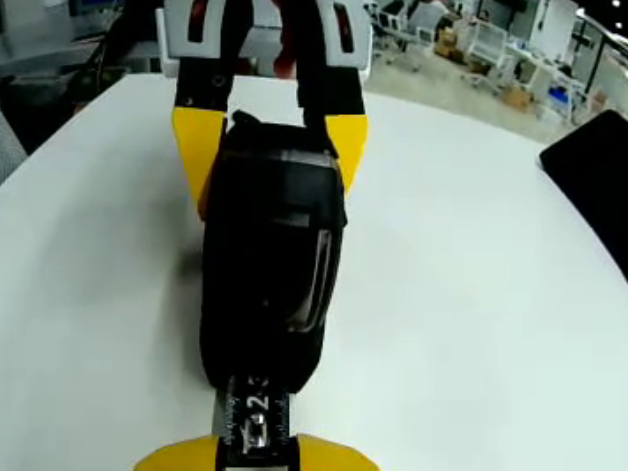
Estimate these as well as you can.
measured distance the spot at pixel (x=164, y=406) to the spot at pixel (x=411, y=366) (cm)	11
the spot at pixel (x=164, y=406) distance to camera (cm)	13
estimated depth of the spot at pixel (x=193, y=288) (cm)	18
